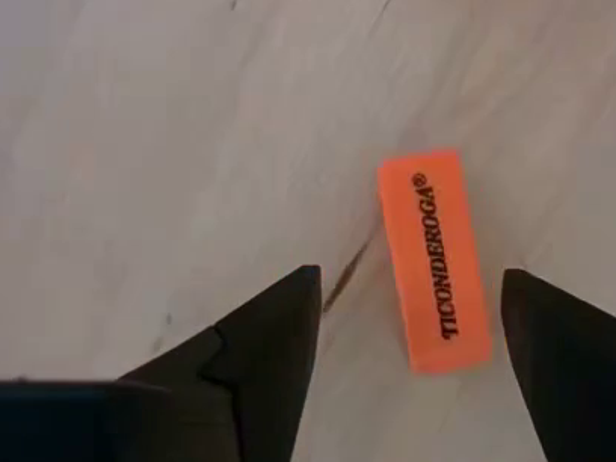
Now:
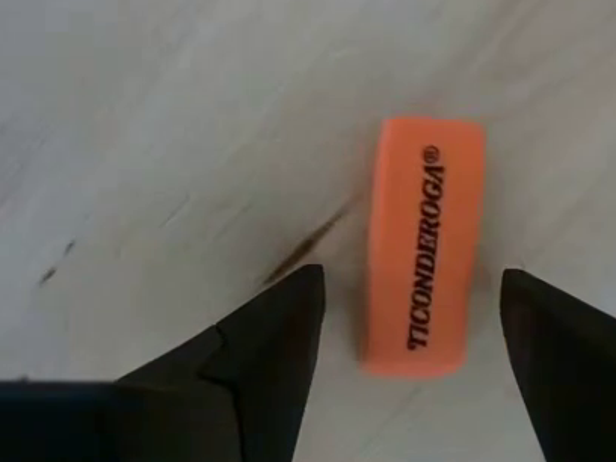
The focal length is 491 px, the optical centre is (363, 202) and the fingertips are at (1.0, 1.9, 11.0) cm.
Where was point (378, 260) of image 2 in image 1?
[399, 269]
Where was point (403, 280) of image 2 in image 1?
[424, 282]
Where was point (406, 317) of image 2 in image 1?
[435, 312]
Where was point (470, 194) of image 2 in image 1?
[459, 204]
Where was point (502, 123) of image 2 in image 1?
[471, 146]
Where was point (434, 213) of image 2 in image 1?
[434, 224]
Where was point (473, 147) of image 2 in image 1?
[452, 167]
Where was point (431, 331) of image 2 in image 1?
[458, 321]
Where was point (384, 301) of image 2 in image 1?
[412, 301]
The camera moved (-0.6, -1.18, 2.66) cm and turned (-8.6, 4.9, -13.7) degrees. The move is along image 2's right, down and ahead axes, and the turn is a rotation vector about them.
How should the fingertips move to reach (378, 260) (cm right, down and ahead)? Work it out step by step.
Match in image 1: (399, 269)
Lens distortion: small
With the camera's turn undone = (399, 269) rotated by (8.6, -4.9, 13.7) degrees = (349, 197)
Disparity in y = 197 - 260 = -63 px
Pixels from centre = 197 - 202 = -5 px
Depth = (focal length × move down - pixels from centre × move ahead) / disparity = (491 × (-1.18) - (-5) × 2.66) / (-63) = (-579.38 - (-13.3)) / (-63) = -566.08 / (-63) = 9.0 cm
Right of the camera = (x - centre x) × depth / focal length = (378 - 363) × 9.0 / 491 = 0.3 cm
Down from the camera = (y - centre y) × depth / focal length = (260 - 202) × 9.0 / 491 = 1.1 cm
From the fingertips = (right, down, depth) - fingertips = (0.3, 1.1, 9.0) - (1.0, 1.9, 11.0) = (-0.7, -0.8, -2.0) cm
Between the fingers? maybe
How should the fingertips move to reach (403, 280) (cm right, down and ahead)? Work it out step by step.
Match in image 1: (424, 282)
Lens distortion: small
With the camera's turn undone = (424, 282) rotated by (8.6, -4.9, 13.7) degrees = (370, 215)
Disparity in y = 215 - 280 = -65 px
Pixels from centre = 215 - 202 = 13 px
Depth = (focal length × move down - pixels from centre × move ahead) / disparity = (491 × (-1.18) - 13 × 2.66) / (-65) = (-579.38 - 34.58) / (-65) = -613.96 / (-65) = 9.4 cm
Right of the camera = (x - centre x) × depth / focal length = (403 - 363) × 9.4 / 491 = 0.8 cm
Down from the camera = (y - centre y) × depth / focal length = (280 - 202) × 9.4 / 491 = 1.5 cm
From the fingertips = (right, down, depth) - fingertips = (0.8, 1.5, 9.4) - (1.0, 1.9, 11.0) = (-0.2, -0.4, -1.6) cm
Between the fingers? yes
